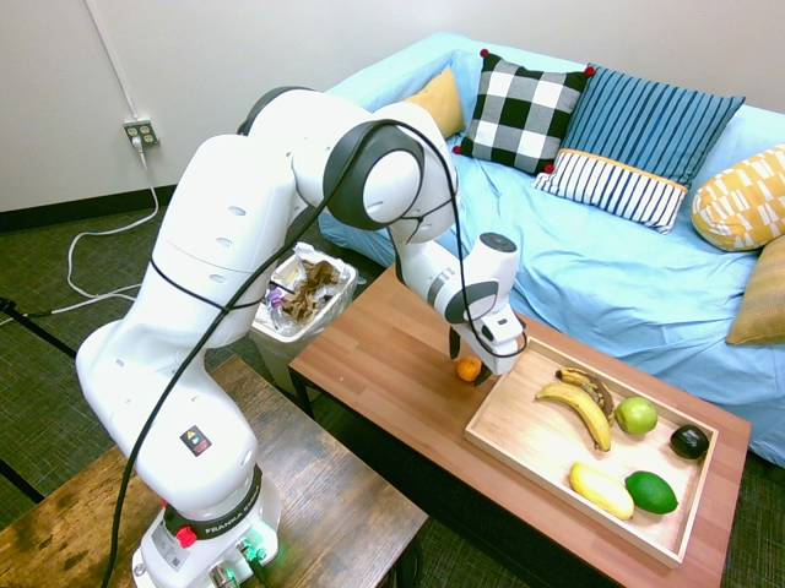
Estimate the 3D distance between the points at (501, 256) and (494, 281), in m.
0.043
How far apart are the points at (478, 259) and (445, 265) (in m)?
0.057
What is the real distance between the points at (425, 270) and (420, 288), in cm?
3.4
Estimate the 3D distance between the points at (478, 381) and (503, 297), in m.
0.228
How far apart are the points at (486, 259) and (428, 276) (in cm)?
10.1
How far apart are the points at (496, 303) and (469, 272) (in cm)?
8.1
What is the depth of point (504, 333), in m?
0.904
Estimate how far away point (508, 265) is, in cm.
84.4
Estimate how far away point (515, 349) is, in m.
0.932
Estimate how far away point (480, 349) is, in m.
0.984
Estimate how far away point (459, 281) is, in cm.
81.9
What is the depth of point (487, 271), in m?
0.829
